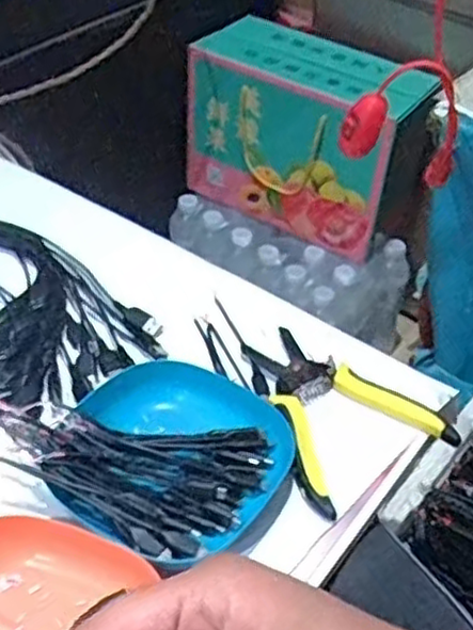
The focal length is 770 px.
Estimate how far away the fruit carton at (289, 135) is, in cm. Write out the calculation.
Endpoints: (187, 84), (427, 164)
Real size: about 37.6 cm
Apparent size = sqrt((427 - 187)^2 + (164 - 84)^2) = 253 px
Depth = focal length * real size / apparent size = 770 * 37.6 / 253 = 114.4 cm
